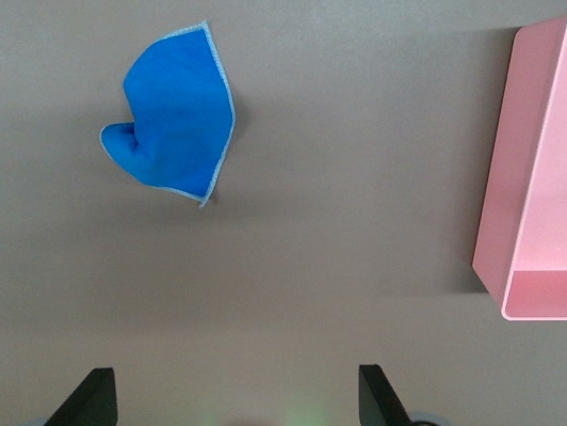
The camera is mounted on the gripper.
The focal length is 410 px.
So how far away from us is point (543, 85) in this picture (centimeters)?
41 centimeters.
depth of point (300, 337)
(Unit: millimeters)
605 millimeters.
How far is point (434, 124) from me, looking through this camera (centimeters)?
50 centimeters.
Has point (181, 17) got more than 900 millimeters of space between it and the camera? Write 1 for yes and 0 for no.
0
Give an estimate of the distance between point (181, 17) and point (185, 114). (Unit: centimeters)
11 centimeters.
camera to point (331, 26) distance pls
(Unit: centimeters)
46 centimeters.
